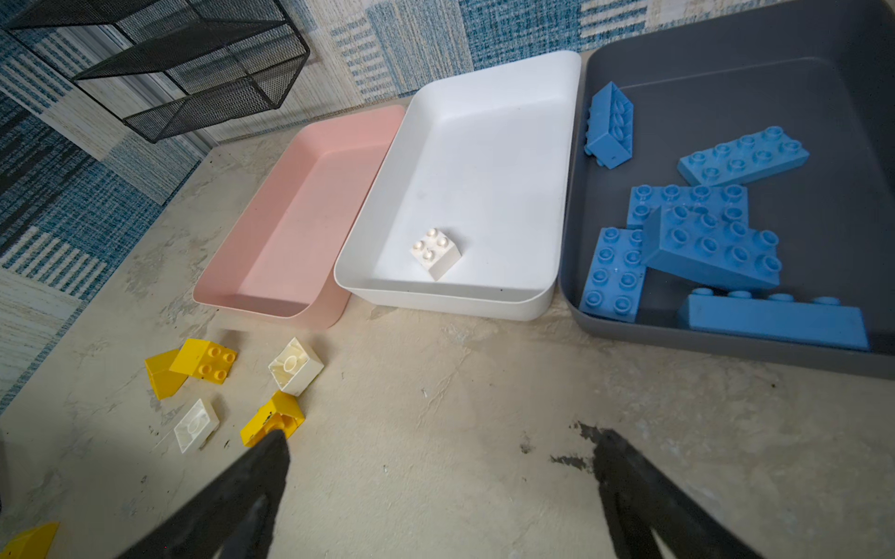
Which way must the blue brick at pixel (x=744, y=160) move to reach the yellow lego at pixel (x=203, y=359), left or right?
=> left
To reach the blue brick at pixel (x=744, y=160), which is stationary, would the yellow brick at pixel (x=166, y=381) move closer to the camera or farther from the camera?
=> closer
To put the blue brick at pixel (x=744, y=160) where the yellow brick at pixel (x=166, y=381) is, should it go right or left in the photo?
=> left
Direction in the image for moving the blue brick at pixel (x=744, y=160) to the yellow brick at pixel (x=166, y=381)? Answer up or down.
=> down
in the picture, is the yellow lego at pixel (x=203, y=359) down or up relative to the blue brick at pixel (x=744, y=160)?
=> down
